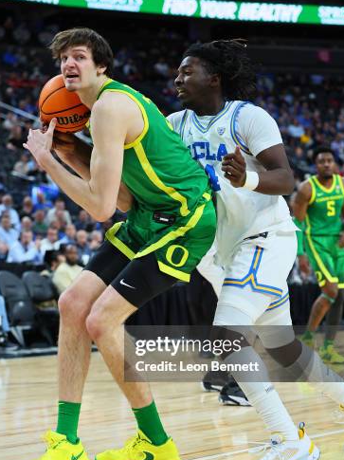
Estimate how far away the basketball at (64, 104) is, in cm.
397.9
